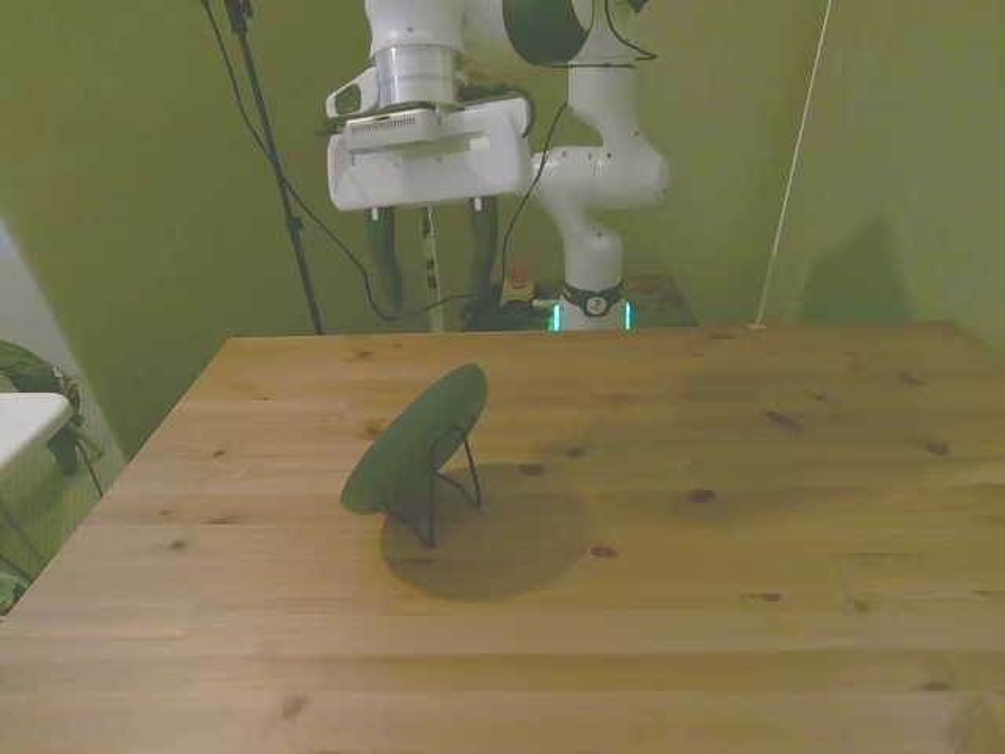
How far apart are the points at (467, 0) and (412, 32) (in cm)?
8.7
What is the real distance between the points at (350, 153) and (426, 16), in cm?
13.8
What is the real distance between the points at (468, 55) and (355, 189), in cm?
16.9
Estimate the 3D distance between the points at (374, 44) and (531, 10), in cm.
13.9
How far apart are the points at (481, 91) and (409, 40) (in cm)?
7.1
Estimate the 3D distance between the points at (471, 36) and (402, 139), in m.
0.120
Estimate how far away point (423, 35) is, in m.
0.508
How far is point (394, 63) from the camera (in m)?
0.512
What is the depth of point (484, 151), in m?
0.524
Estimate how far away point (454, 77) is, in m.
0.528
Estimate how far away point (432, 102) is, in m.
0.523
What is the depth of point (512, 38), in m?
0.554
